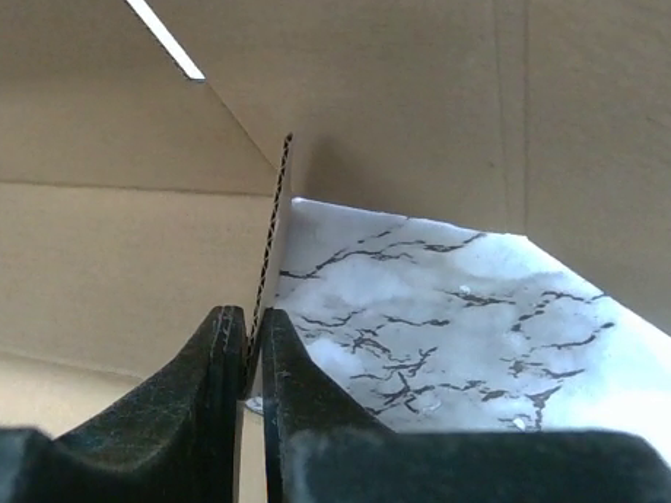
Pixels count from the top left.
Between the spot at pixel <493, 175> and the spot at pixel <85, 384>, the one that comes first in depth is the spot at pixel <493, 175>.
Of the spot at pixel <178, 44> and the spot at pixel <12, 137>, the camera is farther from the spot at pixel <12, 137>.
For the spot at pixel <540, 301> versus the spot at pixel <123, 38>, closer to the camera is the spot at pixel <123, 38>.
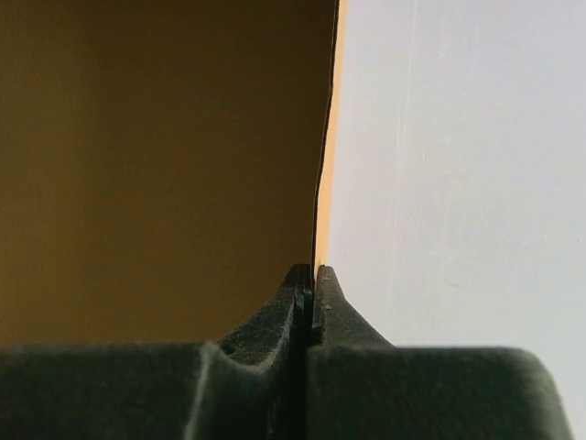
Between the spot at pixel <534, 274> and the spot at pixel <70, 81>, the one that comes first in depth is the spot at pixel <70, 81>.
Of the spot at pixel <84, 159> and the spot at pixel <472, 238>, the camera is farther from the spot at pixel <472, 238>.
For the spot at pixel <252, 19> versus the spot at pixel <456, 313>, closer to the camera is the spot at pixel <252, 19>.
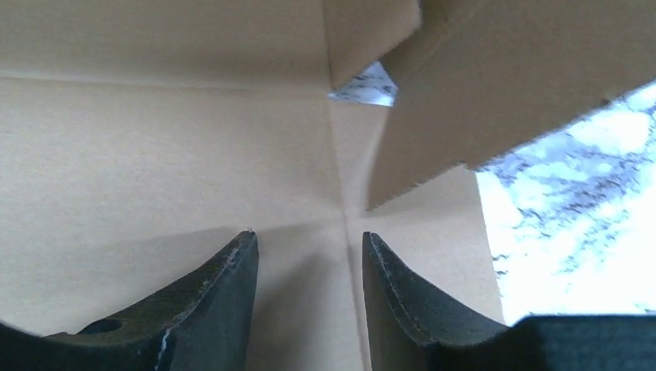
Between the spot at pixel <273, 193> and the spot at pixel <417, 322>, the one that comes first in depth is the spot at pixel <417, 322>.
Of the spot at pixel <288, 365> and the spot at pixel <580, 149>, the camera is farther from the spot at pixel <580, 149>.
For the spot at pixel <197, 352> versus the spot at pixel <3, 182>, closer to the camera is the spot at pixel <197, 352>.
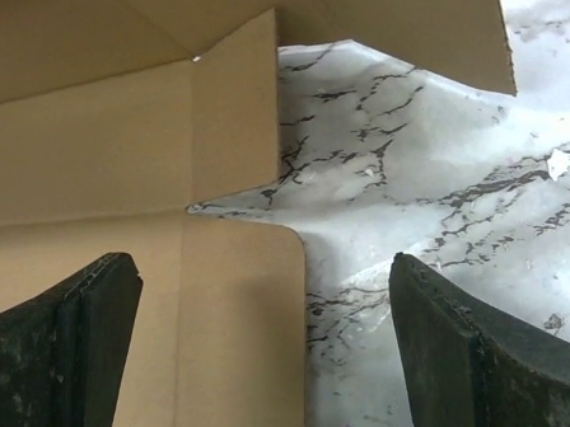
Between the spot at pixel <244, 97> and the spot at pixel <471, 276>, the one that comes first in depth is the spot at pixel <471, 276>.
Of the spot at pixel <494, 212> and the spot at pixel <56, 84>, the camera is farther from the spot at pixel <56, 84>.
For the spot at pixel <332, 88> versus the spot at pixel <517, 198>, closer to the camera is the spot at pixel <517, 198>.
